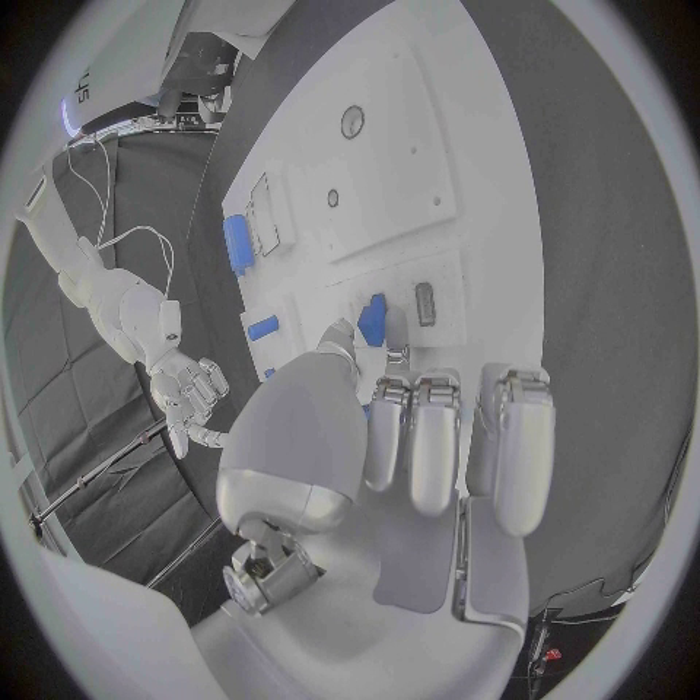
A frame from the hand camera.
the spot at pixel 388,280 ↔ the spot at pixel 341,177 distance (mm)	77
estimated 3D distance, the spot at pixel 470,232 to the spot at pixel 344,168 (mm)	100
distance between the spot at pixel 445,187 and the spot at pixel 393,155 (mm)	40
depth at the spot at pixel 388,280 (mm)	139
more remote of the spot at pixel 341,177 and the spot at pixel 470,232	spot at pixel 341,177
